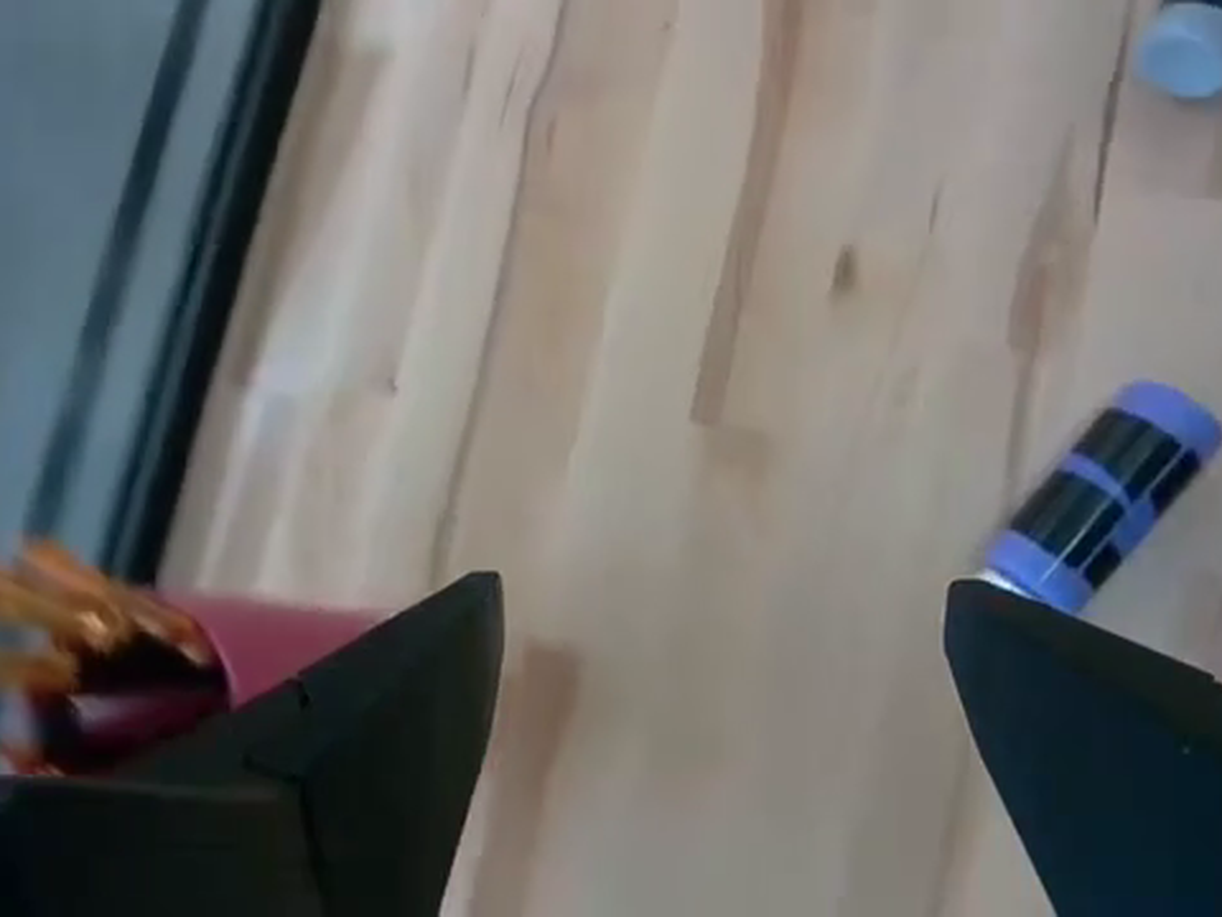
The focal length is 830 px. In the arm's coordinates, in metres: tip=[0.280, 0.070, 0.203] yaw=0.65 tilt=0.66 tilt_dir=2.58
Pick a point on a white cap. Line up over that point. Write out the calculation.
White cap: at (1195, 49)
Spot straight below the gripper: (826, 657)
Error right in the image ≈ 0.133 m
Error up in the image ≈ 0.193 m
Image right, in the arm's axes = (cos(yaw), sin(yaw)) = (cos(0.65), sin(0.65)) = (0.796, 0.605)
Image up, in the arm's axes = (-sin(yaw), cos(yaw)) = (-0.605, 0.796)
Move = error right × image right + error up × image up = 0.133 × (0.796, 0.605) + 0.193 × (-0.605, 0.796) = (-0.011, 0.234) m
Goal = tip + move = (0.280, 0.070) + (-0.011, 0.234) = (0.269, 0.304) m
Length of the move = √((-0.011)² + 0.234²) = 0.234 m
Lined up to begin with (within 0.02 m)? 0.234 ≥ 0.02, so no
